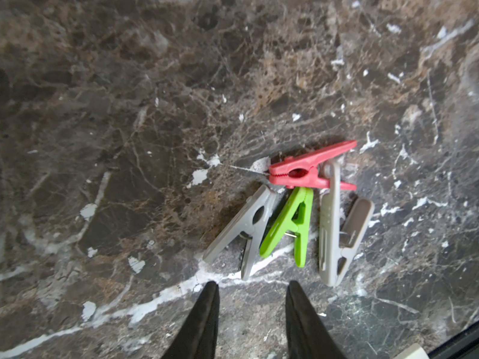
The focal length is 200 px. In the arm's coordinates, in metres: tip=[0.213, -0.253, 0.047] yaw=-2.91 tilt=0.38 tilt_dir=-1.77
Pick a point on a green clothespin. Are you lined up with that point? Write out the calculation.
Green clothespin: pixel (294, 226)
Going straight down, the gripper lands at: (243, 259)
Error right in the image ≈ 0.031 m
Error up in the image ≈ 0.019 m
Image right, in the arm's axes = (cos(yaw), sin(yaw)) = (cos(-2.91), sin(-2.91)) = (-0.973, -0.230)
Image up, in the arm's axes = (-sin(yaw), cos(yaw)) = (0.230, -0.973)
Move = error right * image right + error up * image up = 0.031 * (-0.973, -0.230) + 0.019 * (0.230, -0.973) = (-0.026, -0.026) m
Goal = tip + move = (0.213, -0.253) + (-0.026, -0.026) = (0.187, -0.279) m
Distance to move = sqrt((-0.026)^2 + (-0.026)^2) = 0.037 m
Lined up (within 0.02 m)? 0.037 >= 0.02, so no
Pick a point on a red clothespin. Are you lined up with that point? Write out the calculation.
Red clothespin: pixel (309, 169)
Going straight down, the gripper lands at: (243, 259)
Error right in the image ≈ 0.038 m
Error up in the image ≈ 0.053 m
Image right, in the arm's axes = (cos(yaw), sin(yaw)) = (cos(-2.91), sin(-2.91)) = (-0.973, -0.230)
Image up, in the arm's axes = (-sin(yaw), cos(yaw)) = (0.230, -0.973)
Move = error right * image right + error up * image up = 0.038 * (-0.973, -0.230) + 0.053 * (0.230, -0.973) = (-0.025, -0.060) m
Goal = tip + move = (0.213, -0.253) + (-0.025, -0.060) = (0.188, -0.313) m
Distance to move = sqrt((-0.025)^2 + (-0.060)^2) = 0.065 m
Lined up (within 0.02 m)? 0.065 >= 0.02, so no
